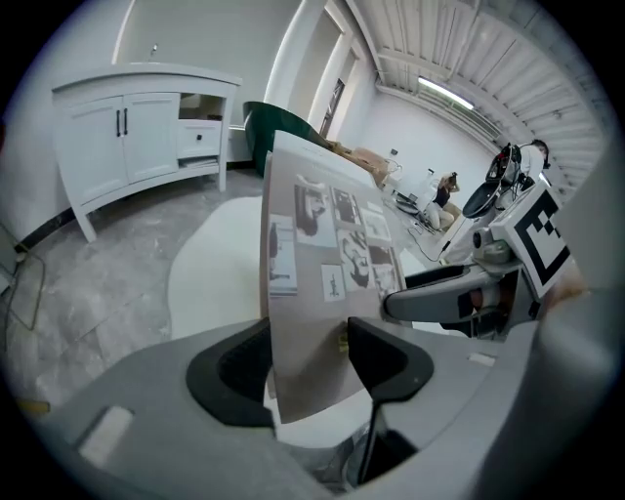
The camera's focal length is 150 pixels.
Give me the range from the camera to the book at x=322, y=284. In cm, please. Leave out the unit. 10.1
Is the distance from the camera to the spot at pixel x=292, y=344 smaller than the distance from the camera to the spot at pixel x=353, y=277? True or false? true
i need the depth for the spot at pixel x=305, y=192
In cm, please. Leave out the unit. 11.5
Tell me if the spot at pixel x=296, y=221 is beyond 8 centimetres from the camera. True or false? true
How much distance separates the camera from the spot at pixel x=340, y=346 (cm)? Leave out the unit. 9.6
